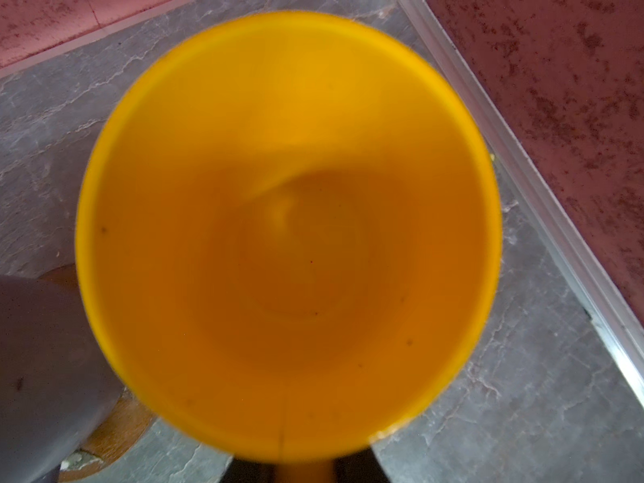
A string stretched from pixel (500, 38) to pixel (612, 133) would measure 107 millimeters.
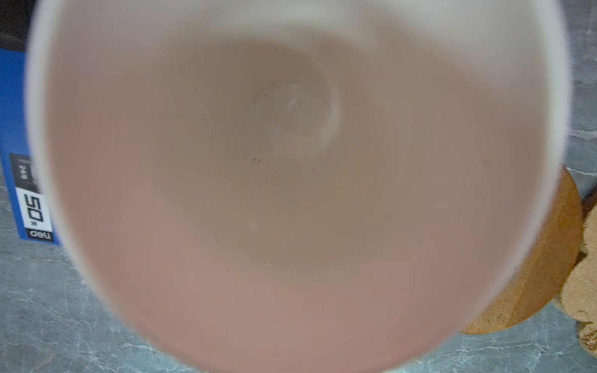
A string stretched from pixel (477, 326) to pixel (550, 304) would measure 55 millimeters.
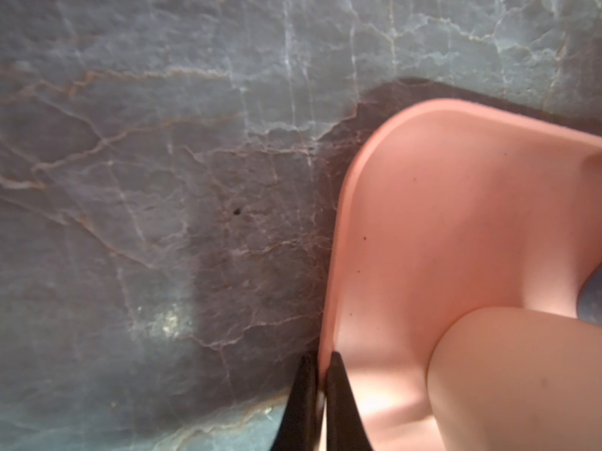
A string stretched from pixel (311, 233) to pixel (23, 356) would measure 94 millimeters.
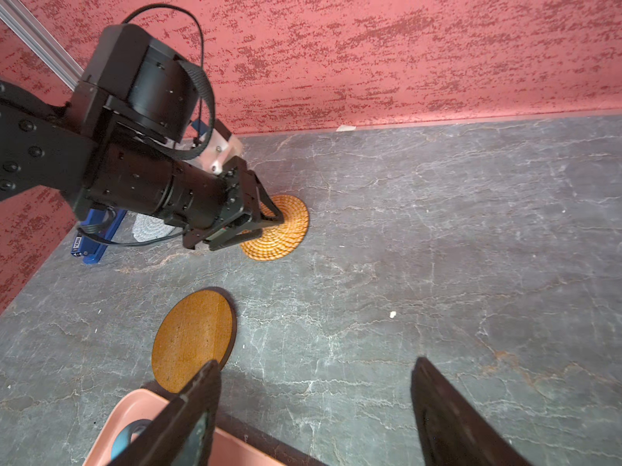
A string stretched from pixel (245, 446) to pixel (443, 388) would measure 236 millimeters.
